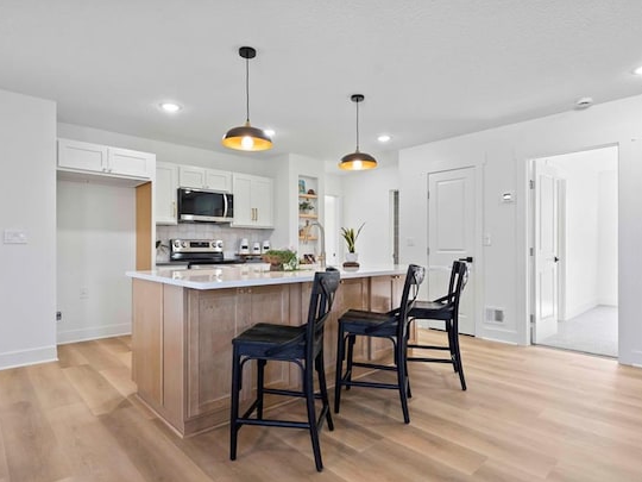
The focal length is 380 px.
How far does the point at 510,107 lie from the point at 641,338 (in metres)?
2.46

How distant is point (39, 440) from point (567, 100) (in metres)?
4.86

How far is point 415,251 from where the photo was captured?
526cm

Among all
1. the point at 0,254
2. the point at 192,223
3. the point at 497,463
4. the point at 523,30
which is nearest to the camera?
the point at 497,463

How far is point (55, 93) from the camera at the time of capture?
3.37 meters

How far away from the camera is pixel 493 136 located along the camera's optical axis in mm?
4530

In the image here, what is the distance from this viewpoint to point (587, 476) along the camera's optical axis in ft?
6.01

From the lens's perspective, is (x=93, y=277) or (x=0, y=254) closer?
(x=0, y=254)

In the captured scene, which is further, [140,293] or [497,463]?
[140,293]

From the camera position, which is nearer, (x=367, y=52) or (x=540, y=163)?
(x=367, y=52)

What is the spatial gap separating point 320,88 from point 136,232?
3034 mm

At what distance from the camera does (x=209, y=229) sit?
5474 millimetres

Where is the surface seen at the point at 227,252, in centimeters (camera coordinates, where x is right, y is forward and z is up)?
(-141, 567, -18)

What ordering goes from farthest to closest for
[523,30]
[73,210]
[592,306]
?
[592,306], [73,210], [523,30]

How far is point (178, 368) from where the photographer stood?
2.13 meters

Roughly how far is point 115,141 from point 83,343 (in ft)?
8.00

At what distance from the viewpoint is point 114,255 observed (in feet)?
15.1

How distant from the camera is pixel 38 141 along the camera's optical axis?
3491mm

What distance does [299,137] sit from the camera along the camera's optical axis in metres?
4.89

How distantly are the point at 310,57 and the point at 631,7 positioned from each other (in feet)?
6.36

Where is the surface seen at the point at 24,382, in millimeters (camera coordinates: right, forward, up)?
(-2362, 2930, -1125)

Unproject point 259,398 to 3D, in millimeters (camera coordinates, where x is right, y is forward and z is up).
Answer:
(-367, 2240, -933)

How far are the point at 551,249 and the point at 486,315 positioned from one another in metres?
1.16
